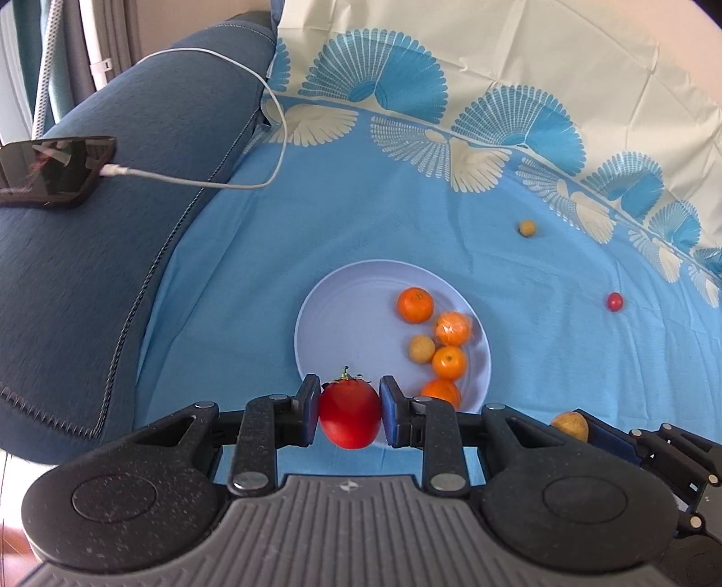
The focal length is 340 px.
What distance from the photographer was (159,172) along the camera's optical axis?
26.6 cm

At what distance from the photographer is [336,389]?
13.6 cm

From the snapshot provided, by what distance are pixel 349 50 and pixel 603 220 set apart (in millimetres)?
595

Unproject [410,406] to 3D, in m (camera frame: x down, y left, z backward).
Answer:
(0.034, -0.019, -0.104)

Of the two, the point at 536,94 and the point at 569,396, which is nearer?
the point at 569,396

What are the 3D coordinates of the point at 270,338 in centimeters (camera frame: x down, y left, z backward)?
(3.5, 7.9, -31.7)

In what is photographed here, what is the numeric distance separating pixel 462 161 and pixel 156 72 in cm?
49.0

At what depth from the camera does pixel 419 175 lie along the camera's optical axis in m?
0.48

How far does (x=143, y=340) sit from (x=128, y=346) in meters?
0.03

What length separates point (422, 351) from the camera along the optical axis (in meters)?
0.32

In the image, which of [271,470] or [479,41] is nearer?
[271,470]

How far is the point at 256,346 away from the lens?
0.31 m

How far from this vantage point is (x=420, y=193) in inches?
18.25

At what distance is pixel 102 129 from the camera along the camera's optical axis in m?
0.22

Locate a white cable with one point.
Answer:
(248, 186)

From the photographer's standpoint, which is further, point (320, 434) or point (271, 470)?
point (320, 434)

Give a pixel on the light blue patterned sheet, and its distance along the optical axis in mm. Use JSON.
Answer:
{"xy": [361, 226], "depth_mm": 411}

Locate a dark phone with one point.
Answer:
(54, 170)

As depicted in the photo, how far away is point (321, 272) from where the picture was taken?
366 millimetres

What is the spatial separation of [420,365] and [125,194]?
0.32m
